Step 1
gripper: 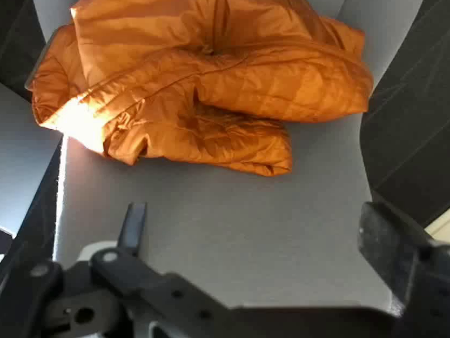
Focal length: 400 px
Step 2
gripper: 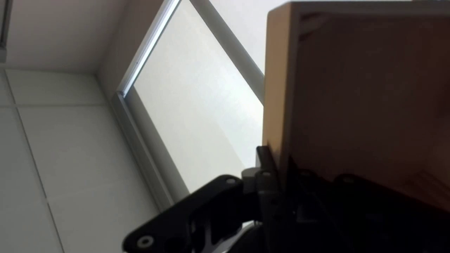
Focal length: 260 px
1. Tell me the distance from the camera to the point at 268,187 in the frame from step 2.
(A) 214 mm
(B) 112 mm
(B)
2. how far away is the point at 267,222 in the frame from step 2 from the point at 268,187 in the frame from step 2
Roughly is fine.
28 mm
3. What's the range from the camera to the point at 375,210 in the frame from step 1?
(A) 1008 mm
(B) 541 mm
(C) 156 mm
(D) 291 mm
(C)
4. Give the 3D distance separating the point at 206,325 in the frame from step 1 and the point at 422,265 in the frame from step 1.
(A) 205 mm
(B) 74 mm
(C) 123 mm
(B)
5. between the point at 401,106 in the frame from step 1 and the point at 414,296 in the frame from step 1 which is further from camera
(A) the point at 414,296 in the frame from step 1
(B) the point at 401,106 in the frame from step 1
(B)
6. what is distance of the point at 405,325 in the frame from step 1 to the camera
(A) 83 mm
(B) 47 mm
(A)
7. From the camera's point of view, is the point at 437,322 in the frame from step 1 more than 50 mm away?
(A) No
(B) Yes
(B)
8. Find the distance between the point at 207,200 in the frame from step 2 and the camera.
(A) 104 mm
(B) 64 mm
(A)
